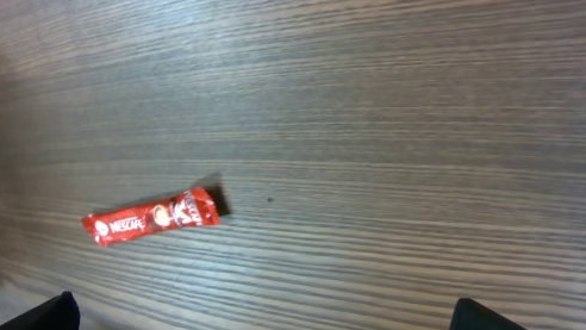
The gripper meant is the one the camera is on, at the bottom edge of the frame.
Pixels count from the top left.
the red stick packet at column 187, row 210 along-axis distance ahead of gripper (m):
0.18
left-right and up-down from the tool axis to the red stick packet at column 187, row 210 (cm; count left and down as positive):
(6, 8)
